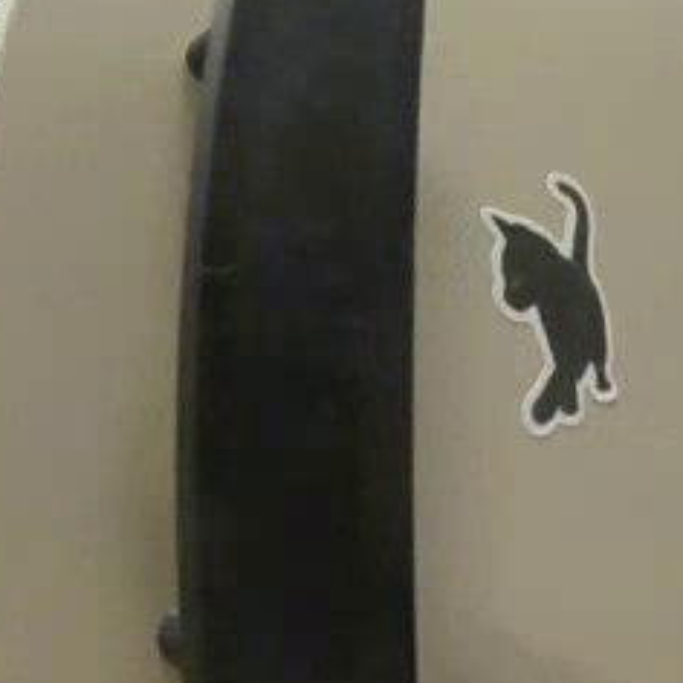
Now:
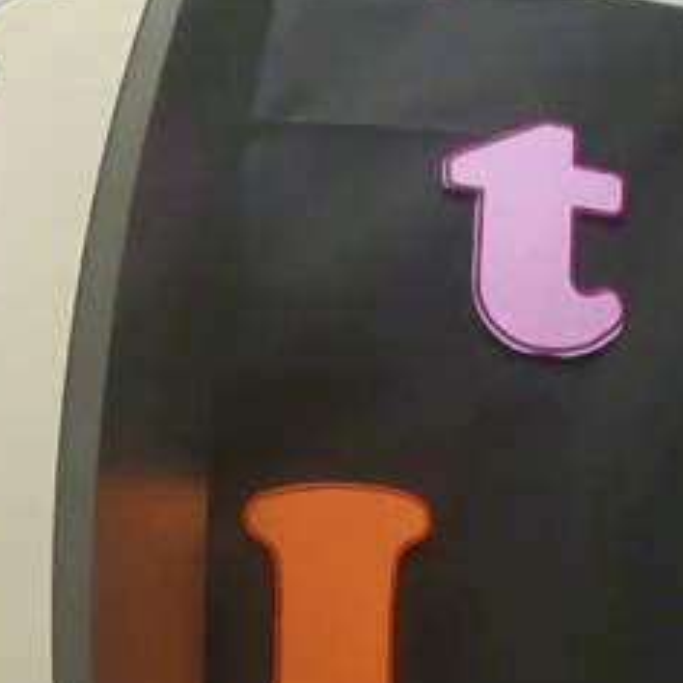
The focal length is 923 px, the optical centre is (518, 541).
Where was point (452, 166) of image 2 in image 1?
out of view
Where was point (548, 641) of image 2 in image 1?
out of view
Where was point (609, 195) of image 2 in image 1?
out of view
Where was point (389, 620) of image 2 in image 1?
out of view
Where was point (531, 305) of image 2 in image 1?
out of view
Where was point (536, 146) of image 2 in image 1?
out of view
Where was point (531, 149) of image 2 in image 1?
out of view
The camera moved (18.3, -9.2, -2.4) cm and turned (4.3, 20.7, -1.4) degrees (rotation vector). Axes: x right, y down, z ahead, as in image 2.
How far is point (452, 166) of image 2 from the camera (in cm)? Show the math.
In image 1: out of view, so can't triangulate
Depth by eye ~ 93.1 cm
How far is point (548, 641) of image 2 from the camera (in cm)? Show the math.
In image 1: out of view, so can't triangulate
Depth by eye ~ 91.1 cm
